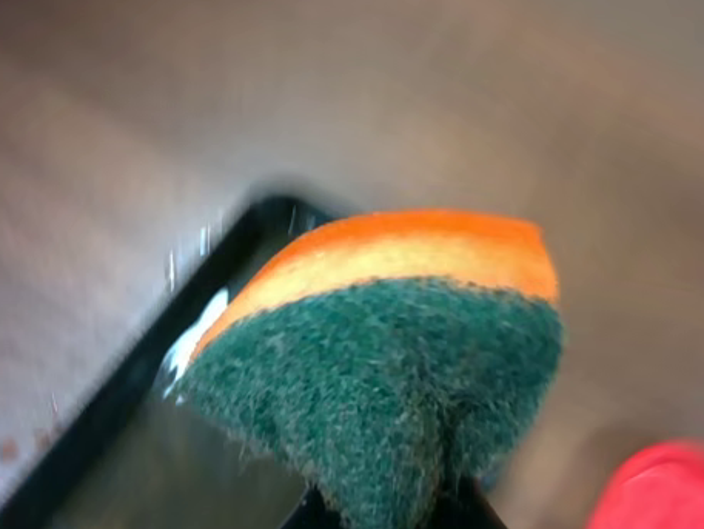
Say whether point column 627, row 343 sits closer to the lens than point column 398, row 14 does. Yes.
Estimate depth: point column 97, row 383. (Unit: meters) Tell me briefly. Looks like 0.289 meters.
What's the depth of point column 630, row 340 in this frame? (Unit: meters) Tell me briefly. Maybe 0.318 meters.
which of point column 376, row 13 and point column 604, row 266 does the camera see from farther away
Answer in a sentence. Point column 376, row 13, it's more distant.
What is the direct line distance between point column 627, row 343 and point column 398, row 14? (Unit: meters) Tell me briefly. approx 0.308 meters
